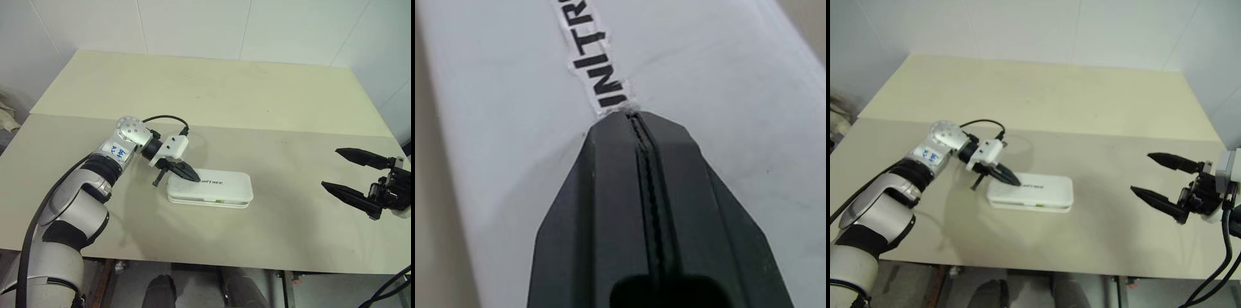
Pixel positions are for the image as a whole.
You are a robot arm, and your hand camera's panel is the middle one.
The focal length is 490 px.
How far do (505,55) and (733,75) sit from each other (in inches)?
2.25

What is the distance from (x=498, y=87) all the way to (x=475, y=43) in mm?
17

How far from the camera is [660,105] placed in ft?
0.338

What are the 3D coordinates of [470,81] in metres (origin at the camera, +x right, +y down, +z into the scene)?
(-0.040, -0.019, 0.126)

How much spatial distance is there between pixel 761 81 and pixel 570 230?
0.180ft

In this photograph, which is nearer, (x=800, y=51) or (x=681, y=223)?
(x=681, y=223)

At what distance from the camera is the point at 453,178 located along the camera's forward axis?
12.0 centimetres

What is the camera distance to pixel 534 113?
113 mm

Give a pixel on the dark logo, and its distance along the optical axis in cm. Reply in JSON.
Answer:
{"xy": [587, 36], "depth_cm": 11.3}

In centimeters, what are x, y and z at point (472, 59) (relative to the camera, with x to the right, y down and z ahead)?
(-4.0, -2.6, 12.7)

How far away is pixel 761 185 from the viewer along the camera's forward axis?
9.4cm

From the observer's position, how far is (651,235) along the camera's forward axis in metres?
0.066

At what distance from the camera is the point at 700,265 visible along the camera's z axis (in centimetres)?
6.3

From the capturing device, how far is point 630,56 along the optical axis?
0.108m

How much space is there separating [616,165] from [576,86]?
40mm

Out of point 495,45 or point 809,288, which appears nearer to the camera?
point 809,288

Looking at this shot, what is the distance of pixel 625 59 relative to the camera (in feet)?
0.355
